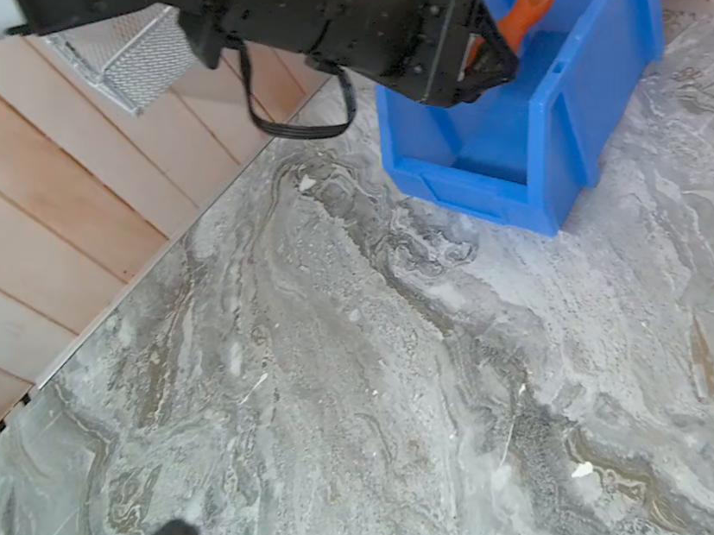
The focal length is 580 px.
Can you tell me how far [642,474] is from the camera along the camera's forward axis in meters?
0.31

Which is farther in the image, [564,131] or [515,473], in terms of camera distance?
[564,131]

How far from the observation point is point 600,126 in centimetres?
41.3

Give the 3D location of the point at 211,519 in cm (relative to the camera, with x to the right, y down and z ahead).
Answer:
(-9.5, 16.4, 45.1)

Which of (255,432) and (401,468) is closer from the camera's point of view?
(401,468)

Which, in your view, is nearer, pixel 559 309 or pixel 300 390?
pixel 559 309

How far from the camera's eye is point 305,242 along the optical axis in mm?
559

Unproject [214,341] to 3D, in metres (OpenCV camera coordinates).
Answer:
(-0.117, 0.058, 0.550)

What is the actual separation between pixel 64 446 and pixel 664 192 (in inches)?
21.28

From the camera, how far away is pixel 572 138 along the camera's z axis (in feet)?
1.24

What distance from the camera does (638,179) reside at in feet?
1.31

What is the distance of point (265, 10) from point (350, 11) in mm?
42

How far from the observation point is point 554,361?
367 mm

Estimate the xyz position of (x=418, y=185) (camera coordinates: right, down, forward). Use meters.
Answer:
(0.050, -0.062, 0.458)

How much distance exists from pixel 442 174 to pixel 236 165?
1.290 ft

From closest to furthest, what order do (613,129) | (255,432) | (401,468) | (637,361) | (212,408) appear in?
(637,361) < (401,468) < (613,129) < (255,432) < (212,408)

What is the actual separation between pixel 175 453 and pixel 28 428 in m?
0.19

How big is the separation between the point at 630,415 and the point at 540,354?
0.07m

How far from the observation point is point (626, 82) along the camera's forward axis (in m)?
0.43

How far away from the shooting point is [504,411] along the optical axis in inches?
14.59

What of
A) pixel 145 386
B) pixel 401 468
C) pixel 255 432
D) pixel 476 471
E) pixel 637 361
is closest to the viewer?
pixel 637 361

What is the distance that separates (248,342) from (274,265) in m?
0.07

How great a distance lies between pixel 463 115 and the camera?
505 mm
